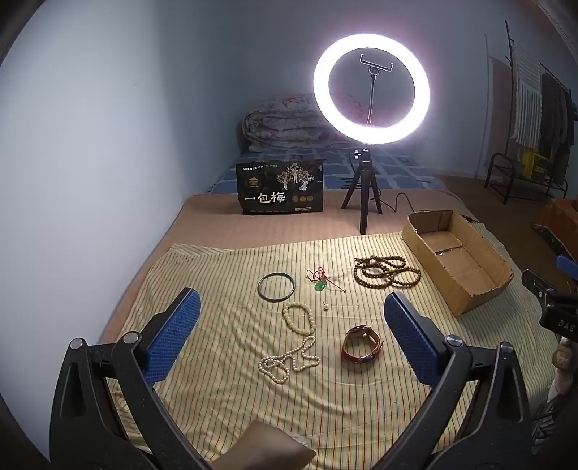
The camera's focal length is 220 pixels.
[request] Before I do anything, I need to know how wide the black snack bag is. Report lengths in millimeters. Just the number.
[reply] 144
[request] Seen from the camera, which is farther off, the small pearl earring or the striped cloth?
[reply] small pearl earring
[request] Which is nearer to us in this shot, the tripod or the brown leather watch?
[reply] brown leather watch
